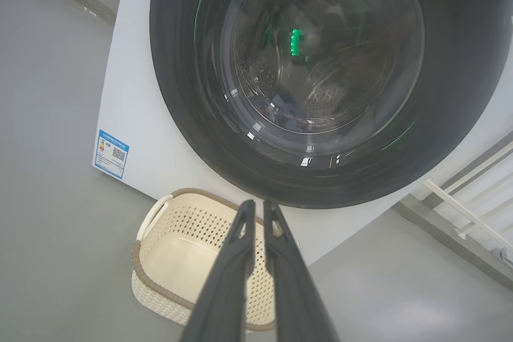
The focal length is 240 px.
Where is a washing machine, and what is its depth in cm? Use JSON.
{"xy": [297, 100], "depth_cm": 44.1}
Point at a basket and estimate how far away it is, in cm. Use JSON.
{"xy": [190, 217], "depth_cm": 56.4}
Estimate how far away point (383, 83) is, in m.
0.382
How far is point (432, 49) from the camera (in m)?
0.325
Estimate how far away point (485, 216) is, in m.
1.230
